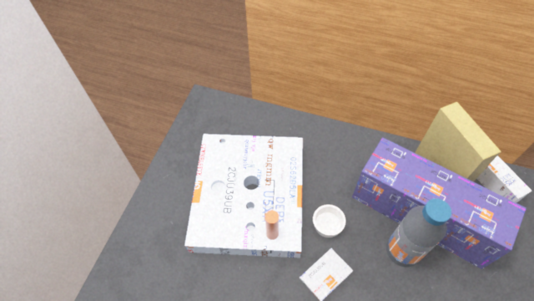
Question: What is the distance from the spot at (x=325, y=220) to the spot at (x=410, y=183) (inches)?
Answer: 5.6

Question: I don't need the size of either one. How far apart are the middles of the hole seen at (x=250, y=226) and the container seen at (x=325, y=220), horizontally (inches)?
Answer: 4.8

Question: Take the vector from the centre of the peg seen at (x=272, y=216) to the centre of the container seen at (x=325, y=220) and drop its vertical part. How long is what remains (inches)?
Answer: 3.6

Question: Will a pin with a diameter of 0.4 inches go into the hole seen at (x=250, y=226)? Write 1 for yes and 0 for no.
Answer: 1

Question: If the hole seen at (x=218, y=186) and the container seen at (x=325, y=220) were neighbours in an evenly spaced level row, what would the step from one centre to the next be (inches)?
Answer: 7.1

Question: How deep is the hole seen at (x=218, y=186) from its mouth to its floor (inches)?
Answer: 0.4

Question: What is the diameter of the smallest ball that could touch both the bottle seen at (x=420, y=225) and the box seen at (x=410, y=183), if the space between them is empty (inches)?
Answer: 0.4

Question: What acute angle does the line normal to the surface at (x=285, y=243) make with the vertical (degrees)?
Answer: 0

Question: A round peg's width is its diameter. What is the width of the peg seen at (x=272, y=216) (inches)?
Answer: 0.8

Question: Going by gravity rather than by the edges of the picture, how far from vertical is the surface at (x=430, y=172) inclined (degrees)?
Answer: 90

